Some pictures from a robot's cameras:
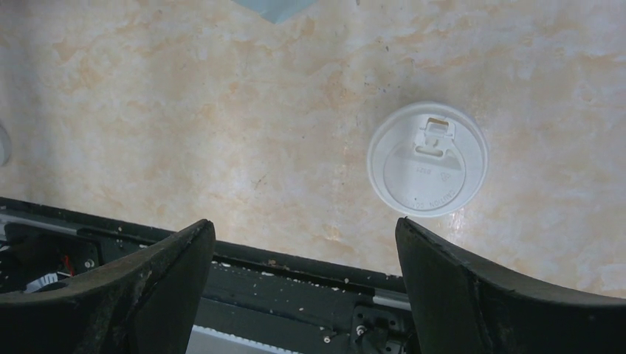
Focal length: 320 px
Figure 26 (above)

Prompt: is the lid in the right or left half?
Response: Right

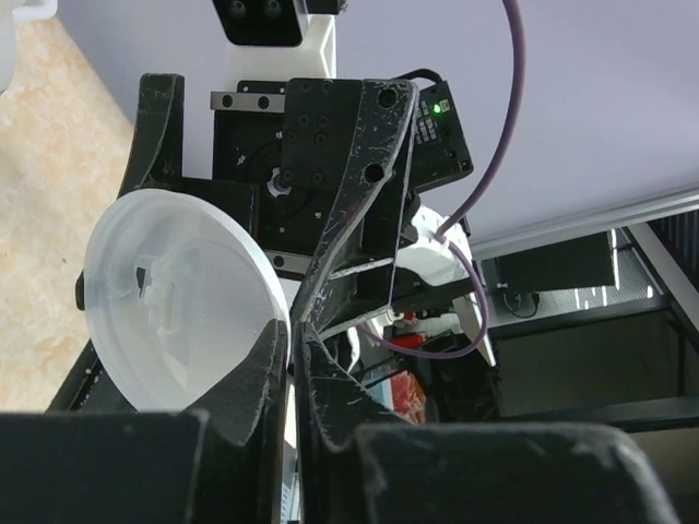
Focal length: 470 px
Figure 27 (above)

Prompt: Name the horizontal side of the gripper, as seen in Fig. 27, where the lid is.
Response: Left

